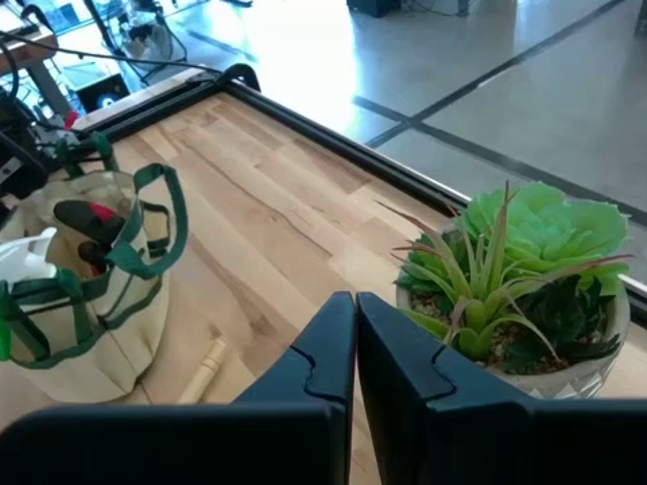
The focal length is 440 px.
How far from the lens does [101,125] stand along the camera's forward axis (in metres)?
0.80

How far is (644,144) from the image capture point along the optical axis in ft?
5.80

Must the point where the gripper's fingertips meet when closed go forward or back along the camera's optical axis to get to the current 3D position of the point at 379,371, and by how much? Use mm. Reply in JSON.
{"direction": "back", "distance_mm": 26}

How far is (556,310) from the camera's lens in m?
0.23

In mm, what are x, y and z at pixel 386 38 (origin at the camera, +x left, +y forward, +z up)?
(-430, 2999, 1402)

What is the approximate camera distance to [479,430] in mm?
48

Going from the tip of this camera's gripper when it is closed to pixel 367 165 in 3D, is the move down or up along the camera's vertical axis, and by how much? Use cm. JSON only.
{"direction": "up", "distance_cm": 12.1}

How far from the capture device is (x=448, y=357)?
0.239ft

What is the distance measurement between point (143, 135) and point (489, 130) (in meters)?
1.69

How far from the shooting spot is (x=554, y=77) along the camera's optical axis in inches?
88.90

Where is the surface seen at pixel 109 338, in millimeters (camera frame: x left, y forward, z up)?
(170, 346, -77)

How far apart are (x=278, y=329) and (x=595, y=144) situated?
74.42 inches

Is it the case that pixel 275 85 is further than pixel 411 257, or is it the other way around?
pixel 275 85

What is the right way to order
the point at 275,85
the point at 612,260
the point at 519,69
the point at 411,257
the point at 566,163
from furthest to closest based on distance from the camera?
the point at 275,85, the point at 519,69, the point at 566,163, the point at 411,257, the point at 612,260

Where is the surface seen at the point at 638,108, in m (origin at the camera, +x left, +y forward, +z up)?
(-1.406, 1.950, 0.599)

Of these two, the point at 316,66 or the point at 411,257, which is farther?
the point at 316,66

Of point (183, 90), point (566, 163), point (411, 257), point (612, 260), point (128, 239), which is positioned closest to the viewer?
point (612, 260)

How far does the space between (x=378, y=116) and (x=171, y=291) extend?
1.99m

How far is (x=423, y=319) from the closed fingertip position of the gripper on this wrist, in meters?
0.16

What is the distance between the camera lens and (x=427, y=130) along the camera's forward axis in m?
2.12

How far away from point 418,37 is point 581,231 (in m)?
3.04

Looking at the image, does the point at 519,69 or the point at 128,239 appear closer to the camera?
the point at 128,239

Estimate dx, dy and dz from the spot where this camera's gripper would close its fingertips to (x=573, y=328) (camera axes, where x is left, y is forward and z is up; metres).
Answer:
(-0.117, 0.112, -0.025)

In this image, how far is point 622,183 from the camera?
1.64 metres

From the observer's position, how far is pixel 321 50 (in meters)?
3.05

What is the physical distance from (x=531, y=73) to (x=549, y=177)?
2.938ft

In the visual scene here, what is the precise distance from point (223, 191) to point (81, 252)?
0.25 meters
